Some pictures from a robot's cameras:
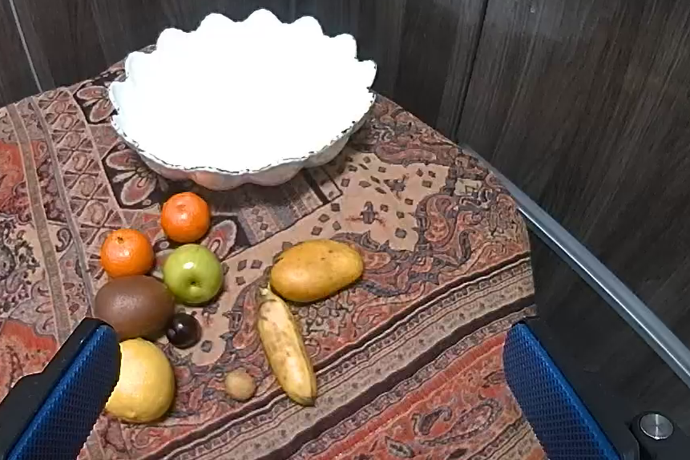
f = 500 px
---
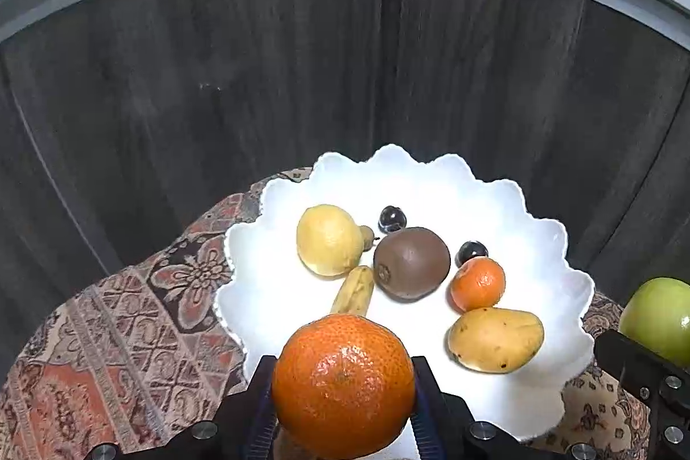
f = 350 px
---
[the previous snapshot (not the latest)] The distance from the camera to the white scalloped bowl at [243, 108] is fifty-seven centimetres.
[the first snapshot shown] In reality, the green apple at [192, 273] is five centimetres wide.
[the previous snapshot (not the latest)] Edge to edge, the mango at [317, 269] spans five centimetres.
